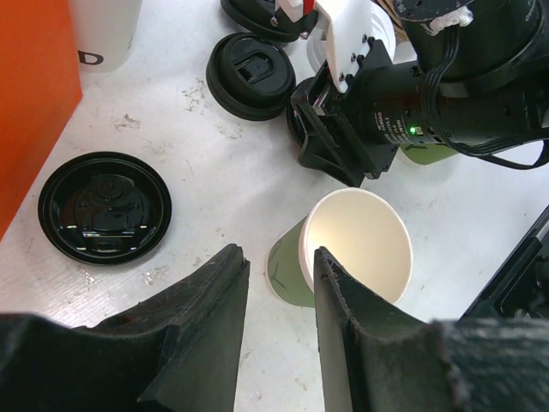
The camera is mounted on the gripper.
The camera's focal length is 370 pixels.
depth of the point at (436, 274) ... 40.8 cm.
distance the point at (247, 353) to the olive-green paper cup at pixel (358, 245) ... 12.9 cm.
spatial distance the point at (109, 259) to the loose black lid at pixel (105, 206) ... 4.6 cm.
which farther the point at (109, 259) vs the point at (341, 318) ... The point at (109, 259).
